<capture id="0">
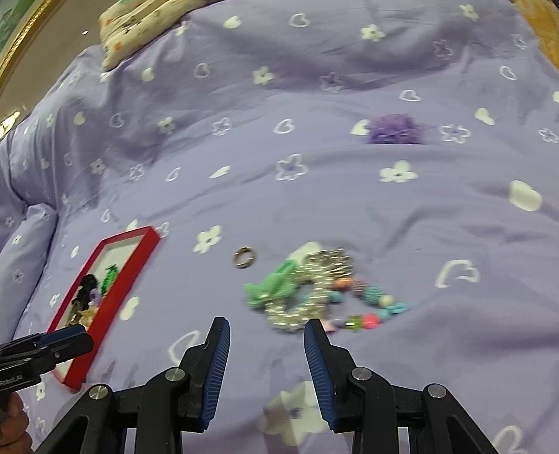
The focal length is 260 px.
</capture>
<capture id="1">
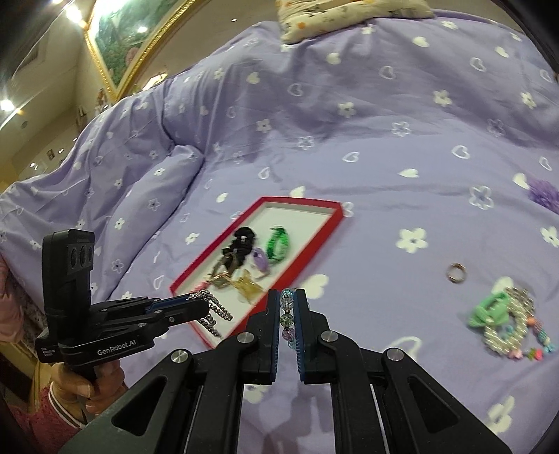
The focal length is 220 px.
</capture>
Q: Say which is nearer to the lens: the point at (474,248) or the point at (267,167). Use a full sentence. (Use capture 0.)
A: Of the point at (474,248) and the point at (267,167), the one in front from the camera's view is the point at (474,248).
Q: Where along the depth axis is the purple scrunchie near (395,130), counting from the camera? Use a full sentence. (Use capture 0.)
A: The photo places the purple scrunchie near (395,130) at a depth of 29.3 centimeters.
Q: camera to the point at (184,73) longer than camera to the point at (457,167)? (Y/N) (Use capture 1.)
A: Y
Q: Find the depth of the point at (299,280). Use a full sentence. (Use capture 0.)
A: The z-distance from the camera to the point at (299,280) is 21.8 centimeters.
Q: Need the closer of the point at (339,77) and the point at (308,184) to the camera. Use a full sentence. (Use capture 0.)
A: The nearer to the camera, of the point at (339,77) and the point at (308,184), is the point at (308,184).
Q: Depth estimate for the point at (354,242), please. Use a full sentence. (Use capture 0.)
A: Looking through the camera, the point at (354,242) is about 23.1 centimeters away.
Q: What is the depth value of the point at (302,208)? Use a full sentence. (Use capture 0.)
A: The distance from the camera to the point at (302,208) is 29.4 centimeters.
